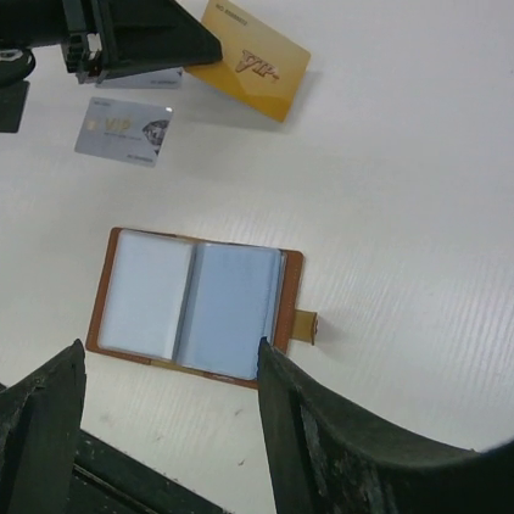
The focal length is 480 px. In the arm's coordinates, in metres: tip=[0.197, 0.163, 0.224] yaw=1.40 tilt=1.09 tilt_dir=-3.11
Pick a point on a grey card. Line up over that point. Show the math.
Grey card: at (119, 130)
Going straight down, the gripper lands at: (283, 371)
Gap right in the picture ≈ -0.133 m
Gap up in the picture ≈ 0.210 m
Picture right, in the arm's axes = (cos(yaw), sin(yaw)) = (cos(1.40), sin(1.40)) = (0.170, 0.985)
Picture up, in the arm's axes = (-sin(yaw), cos(yaw)) = (-0.985, 0.170)
Move = gap right × picture right + gap up × picture up = -0.133 × (0.170, 0.985) + 0.210 × (-0.985, 0.170) = (-0.229, -0.095) m
New position = tip + move = (0.197, 0.163) + (-0.229, -0.095) = (-0.032, 0.068) m
Distance to move = √((-0.229)² + (-0.095)²) = 0.248 m
Lined up to begin with (within 0.02 m)? 0.248 ≥ 0.02, so no
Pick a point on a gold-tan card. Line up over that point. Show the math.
Gold-tan card: at (261, 72)
Going straight down, the gripper lands at: (283, 371)
Gap right in the picture ≈ 0.002 m
Gap up in the picture ≈ 0.207 m
Picture right, in the arm's axes = (cos(yaw), sin(yaw)) = (cos(1.40), sin(1.40)) = (0.170, 0.985)
Picture up, in the arm's axes = (-sin(yaw), cos(yaw)) = (-0.985, 0.170)
Move = gap right × picture right + gap up × picture up = 0.002 × (0.170, 0.985) + 0.207 × (-0.985, 0.170) = (-0.204, 0.037) m
New position = tip + move = (0.197, 0.163) + (-0.204, 0.037) = (-0.007, 0.200) m
Distance to move = √((-0.204)² + 0.037²) = 0.207 m
Lined up to begin with (within 0.02 m)? 0.207 ≥ 0.02, so no
